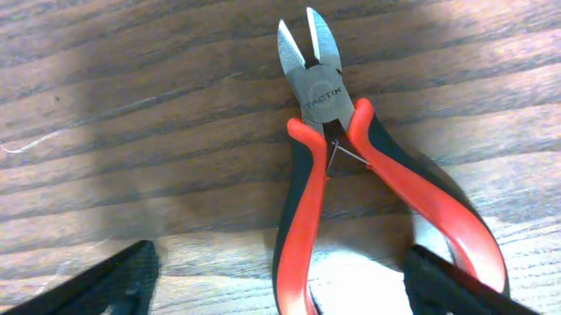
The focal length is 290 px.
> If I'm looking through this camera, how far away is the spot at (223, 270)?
~4.0 in
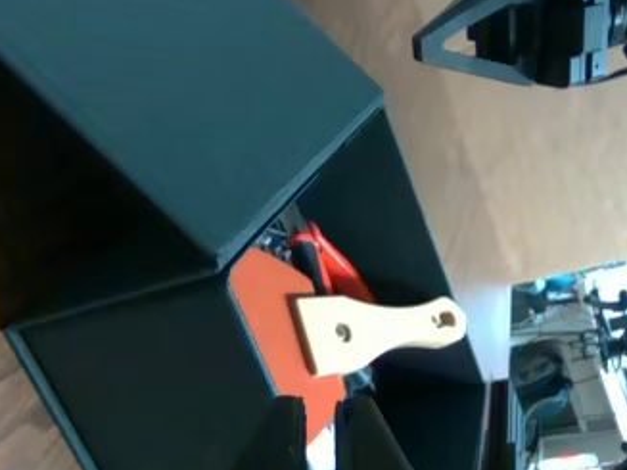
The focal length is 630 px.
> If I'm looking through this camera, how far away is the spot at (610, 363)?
~94.2 in
